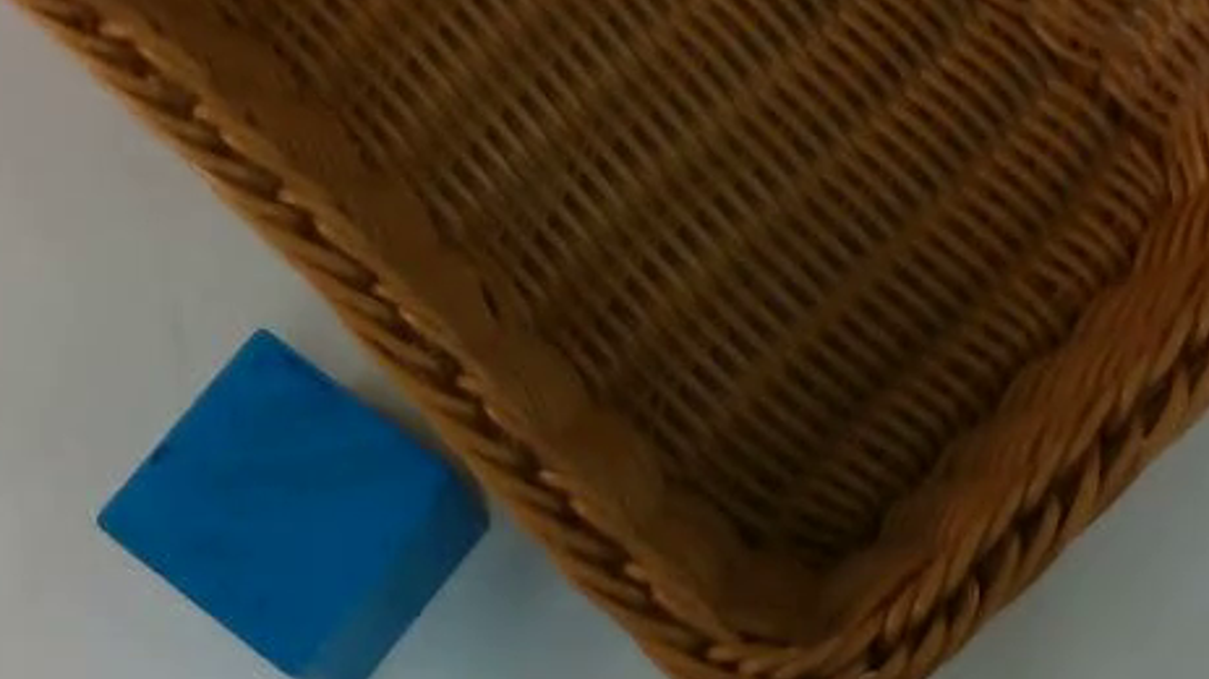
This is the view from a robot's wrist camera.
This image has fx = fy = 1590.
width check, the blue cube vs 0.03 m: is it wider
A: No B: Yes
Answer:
B: Yes
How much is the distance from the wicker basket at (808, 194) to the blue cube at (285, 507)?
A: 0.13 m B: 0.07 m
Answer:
A: 0.13 m
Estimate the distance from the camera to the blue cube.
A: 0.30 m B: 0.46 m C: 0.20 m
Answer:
A: 0.30 m
